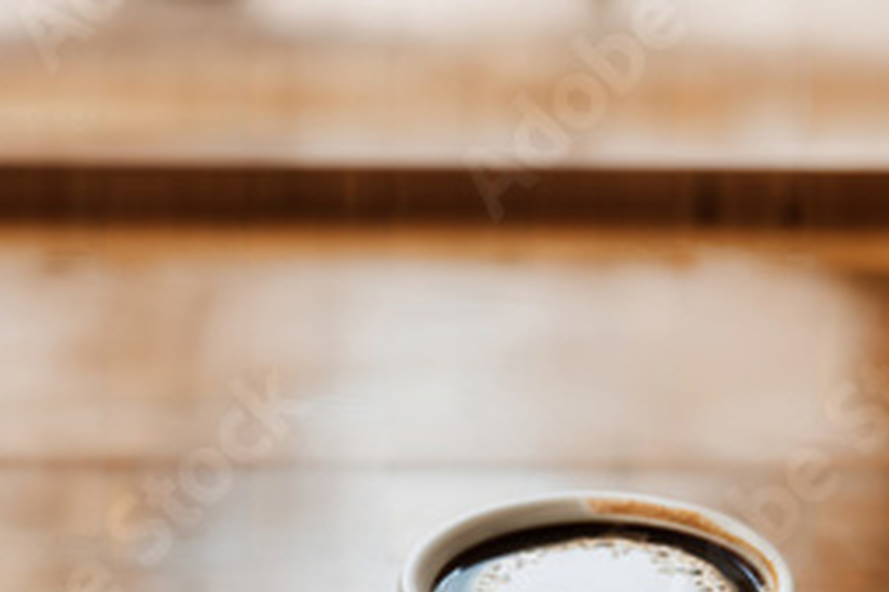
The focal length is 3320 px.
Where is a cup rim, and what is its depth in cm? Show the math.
Pixel: (589, 513)
Endpoints: (404, 569), (792, 576)
Span in pixels = sqrt((792 - 404)^2 + (576 - 569)^2) = 388 px
True span: about 9.9 cm
Depth = focal length * true span / span in pixels = 3320 * 9.9 / 388 = 84.7 cm
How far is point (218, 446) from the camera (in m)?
1.06
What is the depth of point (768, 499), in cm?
101.8
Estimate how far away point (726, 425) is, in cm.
107.6
